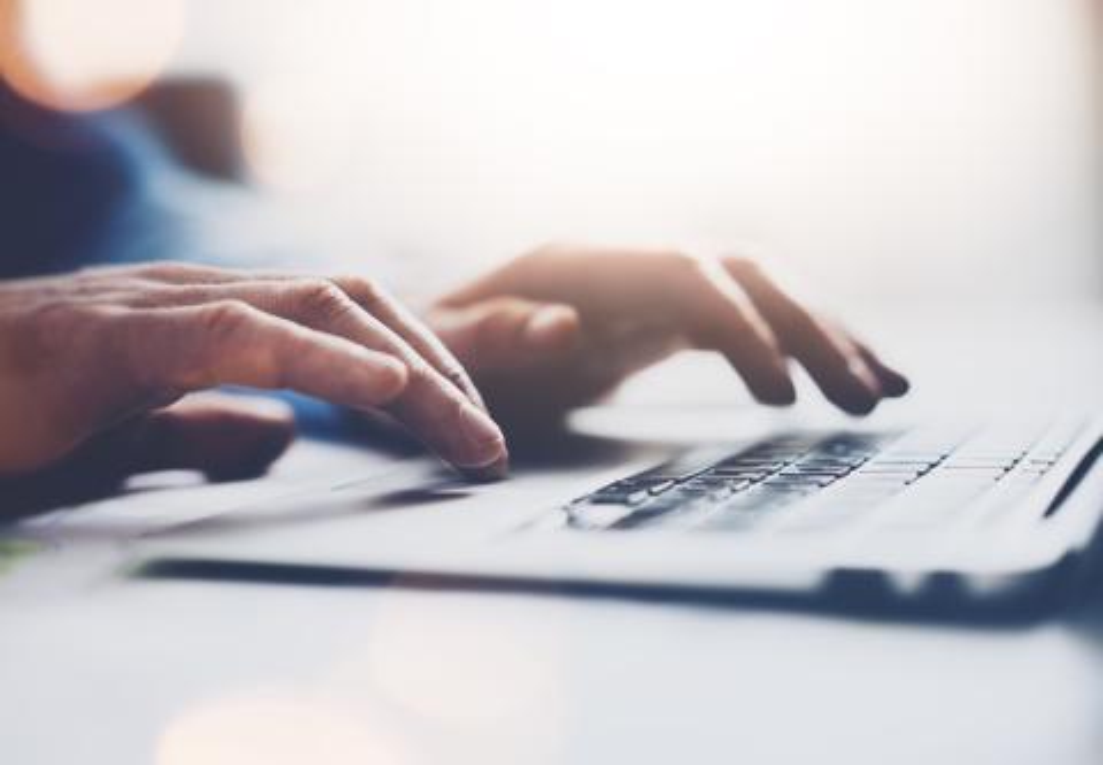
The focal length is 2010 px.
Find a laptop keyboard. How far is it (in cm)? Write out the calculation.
Location: (830, 478)
Edges: (564, 511), (1065, 451)
Span in pixels = √((1065 - 564)² + (511 - 451)²) = 505 px
True span ≈ 12.5 cm
Distance = focal length · true span / span in pixels = 2010 · 12.5 / 505 = 49.8 cm
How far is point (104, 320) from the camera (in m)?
0.53
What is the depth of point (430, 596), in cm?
45.0
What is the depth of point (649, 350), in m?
0.71
